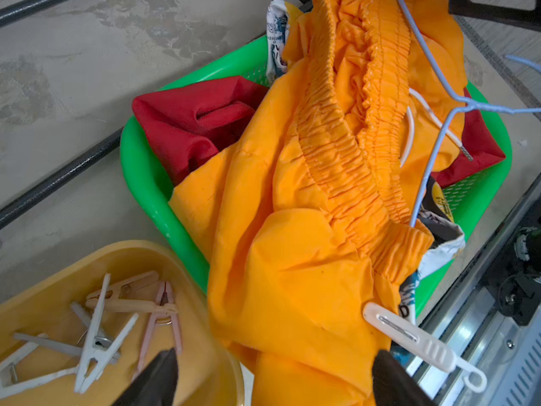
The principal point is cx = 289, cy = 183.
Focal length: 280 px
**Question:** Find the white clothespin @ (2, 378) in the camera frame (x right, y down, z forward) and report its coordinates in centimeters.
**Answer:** (-20.5, 13.9, 21.1)

